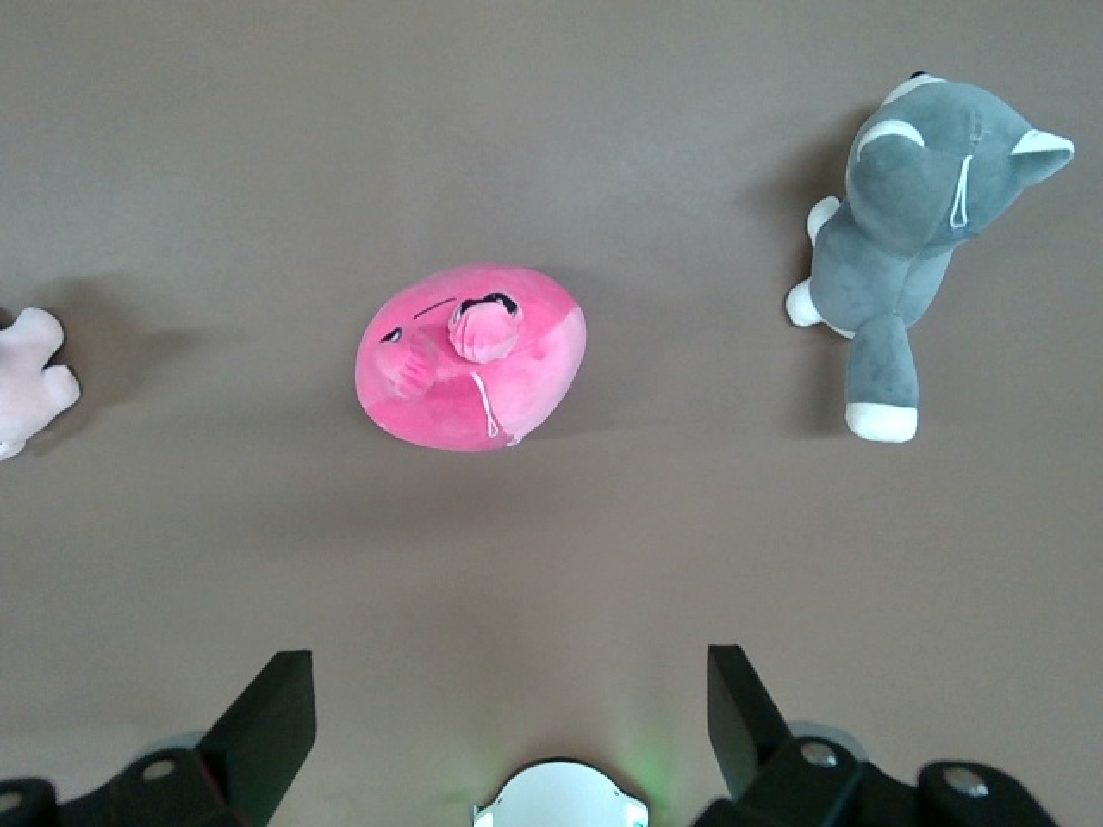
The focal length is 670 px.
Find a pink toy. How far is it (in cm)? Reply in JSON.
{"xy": [469, 357], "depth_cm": 44.0}
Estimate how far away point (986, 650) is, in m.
0.68
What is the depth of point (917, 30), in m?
0.55
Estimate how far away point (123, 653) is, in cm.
69.5
